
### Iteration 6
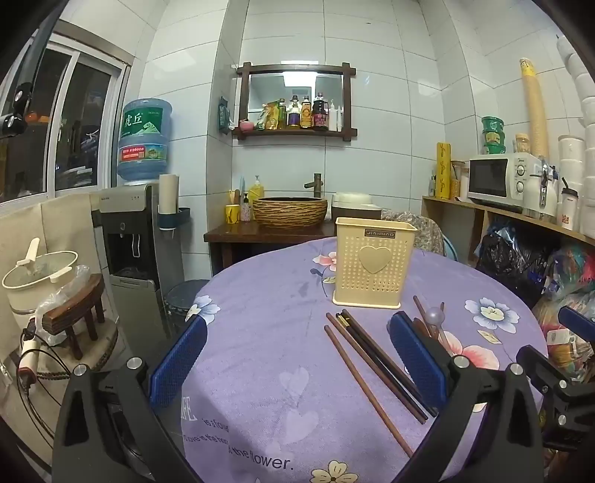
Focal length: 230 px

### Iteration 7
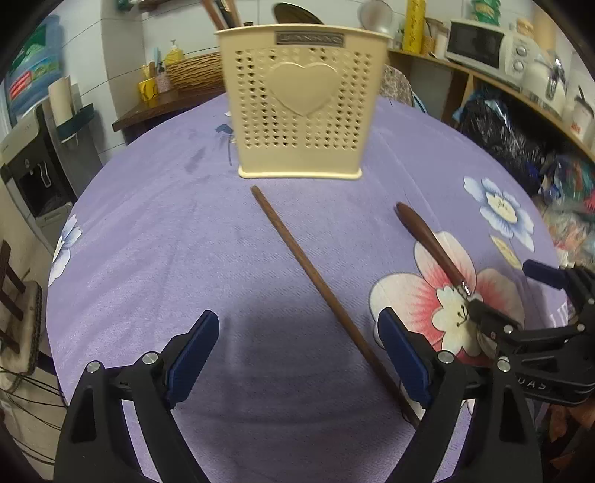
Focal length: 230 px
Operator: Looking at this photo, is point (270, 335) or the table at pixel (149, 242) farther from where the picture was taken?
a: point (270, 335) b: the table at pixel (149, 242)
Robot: b
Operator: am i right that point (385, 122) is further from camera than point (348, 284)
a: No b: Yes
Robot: b
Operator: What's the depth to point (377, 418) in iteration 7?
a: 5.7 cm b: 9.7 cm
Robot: b
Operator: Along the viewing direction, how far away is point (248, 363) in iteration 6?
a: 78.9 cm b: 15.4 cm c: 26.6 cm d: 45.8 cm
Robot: c
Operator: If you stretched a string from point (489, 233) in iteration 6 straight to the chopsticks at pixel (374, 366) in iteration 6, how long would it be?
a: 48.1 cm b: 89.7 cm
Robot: b
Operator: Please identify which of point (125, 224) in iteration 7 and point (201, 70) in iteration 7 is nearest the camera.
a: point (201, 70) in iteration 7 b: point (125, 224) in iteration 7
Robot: b
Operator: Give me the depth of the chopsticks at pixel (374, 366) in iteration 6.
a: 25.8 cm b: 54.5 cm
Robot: a
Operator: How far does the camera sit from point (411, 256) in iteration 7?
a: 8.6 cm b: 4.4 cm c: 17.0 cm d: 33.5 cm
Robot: c
